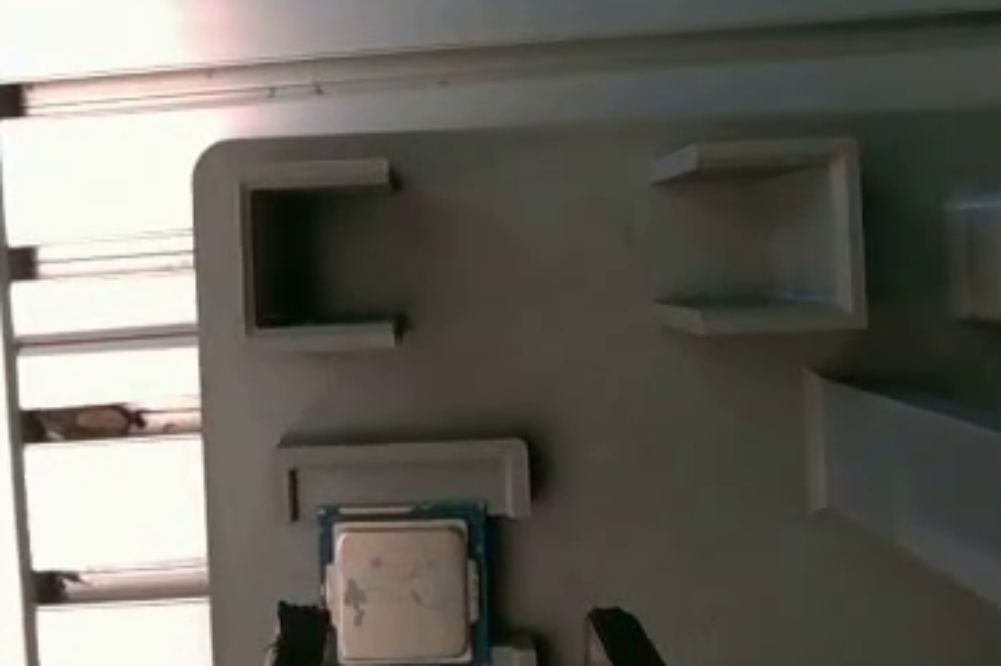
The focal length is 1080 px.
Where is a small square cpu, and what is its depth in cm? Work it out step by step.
Location: (403, 566)
Opposite edges: (325, 588), (486, 585)
Size in pixels = sqrt((486 - 325)^2 + (588 - 585)^2) = 161 px
Actual size: about 3.6 cm
Depth = focal length * actual size / size in pixels = 1080 * 3.6 / 161 = 24.1 cm
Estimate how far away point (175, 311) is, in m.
0.261
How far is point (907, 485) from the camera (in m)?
0.206
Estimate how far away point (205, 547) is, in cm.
26.1
